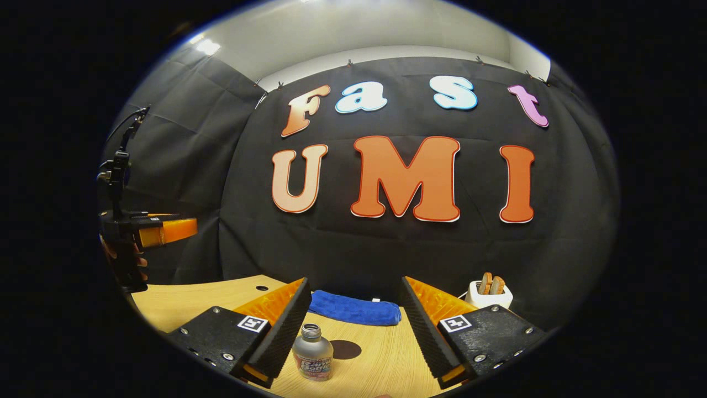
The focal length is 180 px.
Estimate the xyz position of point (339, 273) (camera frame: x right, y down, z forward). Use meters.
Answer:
(-0.056, 0.275, 0.567)

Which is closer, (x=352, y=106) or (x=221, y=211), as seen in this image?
(x=352, y=106)

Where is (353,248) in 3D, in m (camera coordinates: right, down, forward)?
(-0.007, 0.165, 0.554)

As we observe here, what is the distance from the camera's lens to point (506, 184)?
388 millimetres

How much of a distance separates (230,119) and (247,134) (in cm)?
16.8

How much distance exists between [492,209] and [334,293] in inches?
24.48

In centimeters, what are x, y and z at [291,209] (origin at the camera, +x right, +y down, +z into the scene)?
(-24.4, 2.6, 64.2)

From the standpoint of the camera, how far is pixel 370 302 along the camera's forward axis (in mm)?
493

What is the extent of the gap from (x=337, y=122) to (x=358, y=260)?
56.9cm

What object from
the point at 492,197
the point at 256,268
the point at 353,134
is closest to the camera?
the point at 492,197

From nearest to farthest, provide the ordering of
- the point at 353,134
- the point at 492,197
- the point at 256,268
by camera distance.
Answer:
1. the point at 492,197
2. the point at 353,134
3. the point at 256,268

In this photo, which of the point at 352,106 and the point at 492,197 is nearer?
the point at 492,197

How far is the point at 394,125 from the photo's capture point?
1.742 ft

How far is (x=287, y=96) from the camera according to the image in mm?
754

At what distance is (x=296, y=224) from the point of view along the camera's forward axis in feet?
2.076

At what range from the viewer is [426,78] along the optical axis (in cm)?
49.8

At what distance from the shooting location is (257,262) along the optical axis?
0.693 meters

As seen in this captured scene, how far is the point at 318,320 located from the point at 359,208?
1.334 feet

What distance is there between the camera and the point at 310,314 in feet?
1.362

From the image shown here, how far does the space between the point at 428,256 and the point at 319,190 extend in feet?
1.421

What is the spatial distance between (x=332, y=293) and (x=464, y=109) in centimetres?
88.6

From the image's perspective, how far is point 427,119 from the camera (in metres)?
0.490
